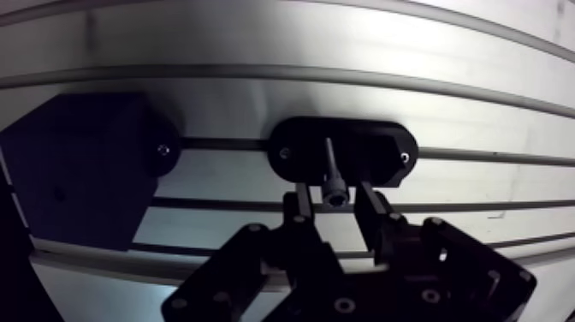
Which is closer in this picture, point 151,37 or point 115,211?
point 115,211

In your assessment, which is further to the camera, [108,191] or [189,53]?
[189,53]

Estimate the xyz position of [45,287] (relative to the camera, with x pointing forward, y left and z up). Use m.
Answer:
(0.277, 0.251, -0.135)

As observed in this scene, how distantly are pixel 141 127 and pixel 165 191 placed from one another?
0.198ft

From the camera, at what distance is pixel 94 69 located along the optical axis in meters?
0.193

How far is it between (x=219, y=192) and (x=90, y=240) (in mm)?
100

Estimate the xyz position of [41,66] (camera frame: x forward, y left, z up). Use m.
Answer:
(0.185, 0.169, 0.071)

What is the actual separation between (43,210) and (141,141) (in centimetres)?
7.7

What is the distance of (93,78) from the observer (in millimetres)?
196

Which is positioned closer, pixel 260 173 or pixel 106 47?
pixel 106 47

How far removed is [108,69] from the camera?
0.637 feet

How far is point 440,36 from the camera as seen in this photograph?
0.184m

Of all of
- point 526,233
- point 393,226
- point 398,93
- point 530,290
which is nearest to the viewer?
point 530,290

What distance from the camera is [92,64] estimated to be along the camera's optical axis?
188mm

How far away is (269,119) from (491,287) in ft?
0.527

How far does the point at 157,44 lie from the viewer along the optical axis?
0.608ft

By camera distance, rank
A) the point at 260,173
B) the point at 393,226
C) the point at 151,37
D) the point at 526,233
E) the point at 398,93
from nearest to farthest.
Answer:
the point at 393,226, the point at 151,37, the point at 398,93, the point at 260,173, the point at 526,233

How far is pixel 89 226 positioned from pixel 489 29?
29.2 cm

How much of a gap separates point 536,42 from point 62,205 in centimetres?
35.0

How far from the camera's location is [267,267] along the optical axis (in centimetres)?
12.9

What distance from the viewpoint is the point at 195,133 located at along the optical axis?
0.704 feet

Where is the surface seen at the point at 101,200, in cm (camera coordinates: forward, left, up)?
(15.6, 9.2, -1.9)

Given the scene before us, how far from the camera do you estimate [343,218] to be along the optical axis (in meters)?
0.251
